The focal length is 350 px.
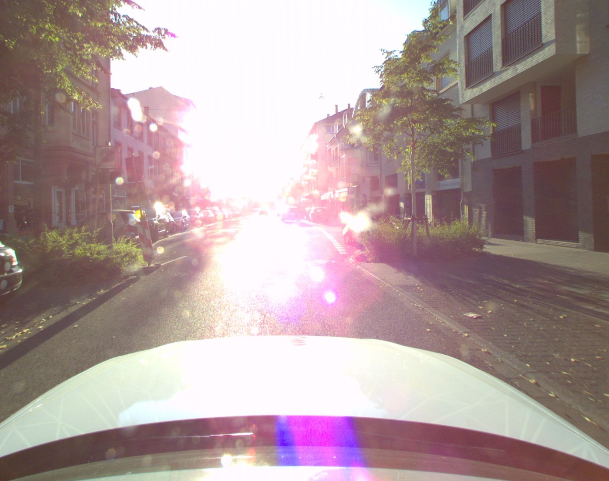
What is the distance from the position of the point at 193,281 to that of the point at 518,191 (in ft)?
44.6

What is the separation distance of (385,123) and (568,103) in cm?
878

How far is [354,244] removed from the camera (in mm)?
13638

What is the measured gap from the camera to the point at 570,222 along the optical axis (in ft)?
41.6

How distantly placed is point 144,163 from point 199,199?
60.5 ft

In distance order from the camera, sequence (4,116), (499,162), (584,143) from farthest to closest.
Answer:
(499,162), (584,143), (4,116)

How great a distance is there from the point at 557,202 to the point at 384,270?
8639 millimetres

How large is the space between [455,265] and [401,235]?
7.77 feet

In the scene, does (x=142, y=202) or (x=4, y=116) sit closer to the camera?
(x=4, y=116)

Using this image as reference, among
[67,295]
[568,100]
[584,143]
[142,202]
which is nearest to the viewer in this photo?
[67,295]

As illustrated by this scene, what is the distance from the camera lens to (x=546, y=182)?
1317cm

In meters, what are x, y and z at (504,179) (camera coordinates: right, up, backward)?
(8.29, 2.61, -15.42)

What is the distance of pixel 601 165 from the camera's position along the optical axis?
1098cm

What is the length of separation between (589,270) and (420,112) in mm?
4938

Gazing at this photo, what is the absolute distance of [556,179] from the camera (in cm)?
1298

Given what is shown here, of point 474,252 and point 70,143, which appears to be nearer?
point 474,252

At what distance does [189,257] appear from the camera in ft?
35.8

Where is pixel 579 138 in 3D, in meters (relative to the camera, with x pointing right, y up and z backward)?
(8.23, 3.11, -11.17)

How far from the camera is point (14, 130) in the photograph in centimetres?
742

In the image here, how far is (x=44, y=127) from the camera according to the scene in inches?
300

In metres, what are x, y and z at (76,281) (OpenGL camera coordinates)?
(-4.85, -0.84, -7.08)

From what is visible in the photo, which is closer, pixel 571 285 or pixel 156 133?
pixel 571 285

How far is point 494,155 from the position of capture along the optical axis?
15300 millimetres
